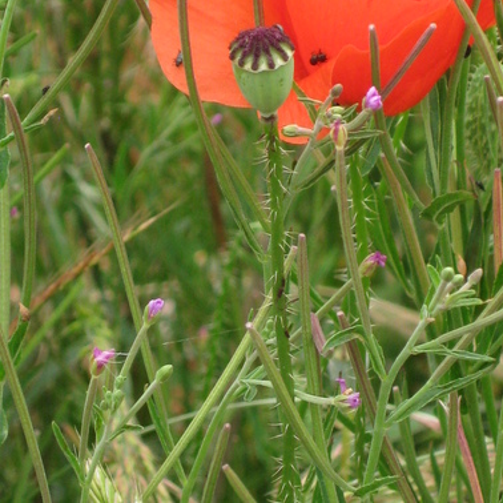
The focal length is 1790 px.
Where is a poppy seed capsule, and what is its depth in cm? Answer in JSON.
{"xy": [264, 67], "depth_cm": 29.3}
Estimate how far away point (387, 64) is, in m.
0.330
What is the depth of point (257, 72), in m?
0.293
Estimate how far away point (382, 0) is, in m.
0.330
